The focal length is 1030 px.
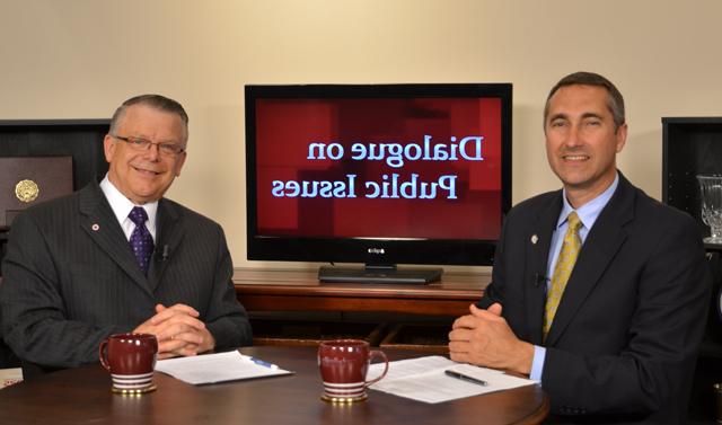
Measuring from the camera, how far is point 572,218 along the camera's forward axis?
2.75m

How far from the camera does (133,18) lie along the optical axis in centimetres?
454

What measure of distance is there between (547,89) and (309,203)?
106cm

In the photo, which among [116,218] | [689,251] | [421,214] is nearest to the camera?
[689,251]

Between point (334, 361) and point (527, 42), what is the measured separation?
98.6 inches

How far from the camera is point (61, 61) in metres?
4.61

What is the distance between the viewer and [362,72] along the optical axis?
14.2 feet

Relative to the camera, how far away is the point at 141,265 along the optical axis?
3023mm

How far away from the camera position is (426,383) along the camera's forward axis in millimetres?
2197

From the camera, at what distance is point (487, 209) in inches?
158

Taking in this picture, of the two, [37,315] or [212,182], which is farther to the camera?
[212,182]

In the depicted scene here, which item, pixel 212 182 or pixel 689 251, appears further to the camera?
pixel 212 182

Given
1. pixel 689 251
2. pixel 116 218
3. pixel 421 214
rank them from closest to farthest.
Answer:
pixel 689 251, pixel 116 218, pixel 421 214

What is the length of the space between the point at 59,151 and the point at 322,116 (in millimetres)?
1208

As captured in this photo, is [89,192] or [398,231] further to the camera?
[398,231]

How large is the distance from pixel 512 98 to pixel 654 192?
676 mm

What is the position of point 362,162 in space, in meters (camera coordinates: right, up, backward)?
(0.01, 0.20, -4.08)

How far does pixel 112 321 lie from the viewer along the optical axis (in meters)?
2.92

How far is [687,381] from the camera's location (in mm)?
2549

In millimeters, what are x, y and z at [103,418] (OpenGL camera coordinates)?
(-475, -380, -1903)

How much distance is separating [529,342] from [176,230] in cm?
113

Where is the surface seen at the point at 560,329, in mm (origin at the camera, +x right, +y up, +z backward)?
(498, -293, -2584)

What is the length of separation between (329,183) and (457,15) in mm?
876
